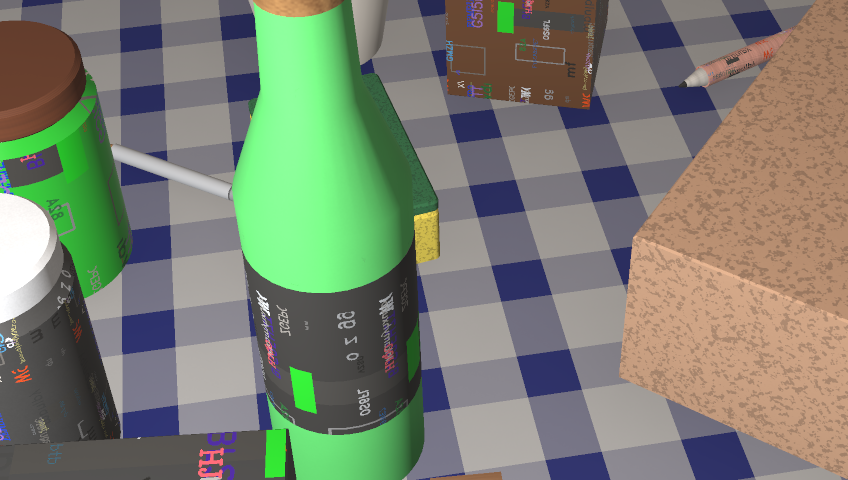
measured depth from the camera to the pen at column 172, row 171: 26.4 inches
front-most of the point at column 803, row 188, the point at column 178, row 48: the point at column 803, row 188
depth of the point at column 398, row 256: 18.3 inches
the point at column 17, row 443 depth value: 20.0 inches
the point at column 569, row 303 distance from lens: 24.0 inches
